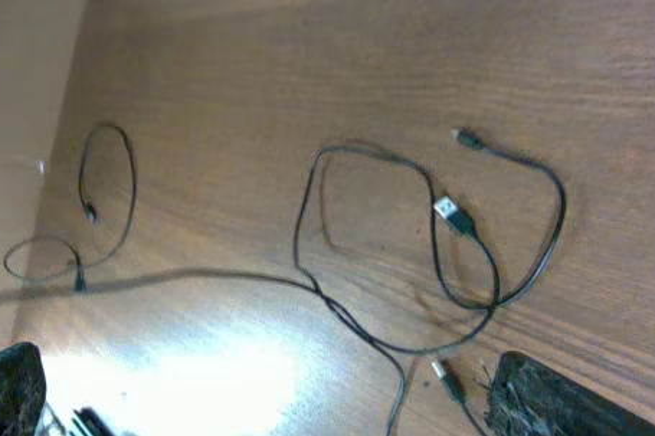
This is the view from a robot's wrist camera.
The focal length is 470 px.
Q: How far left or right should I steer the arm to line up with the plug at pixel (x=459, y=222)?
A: Right: 14 centimeters.
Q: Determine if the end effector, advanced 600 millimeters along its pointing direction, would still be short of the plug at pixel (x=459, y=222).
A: No.
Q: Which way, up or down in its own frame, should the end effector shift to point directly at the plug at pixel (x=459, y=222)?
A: Down.
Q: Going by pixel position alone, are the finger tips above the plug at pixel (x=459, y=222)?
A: No.
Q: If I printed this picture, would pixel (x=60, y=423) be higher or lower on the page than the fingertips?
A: Lower.
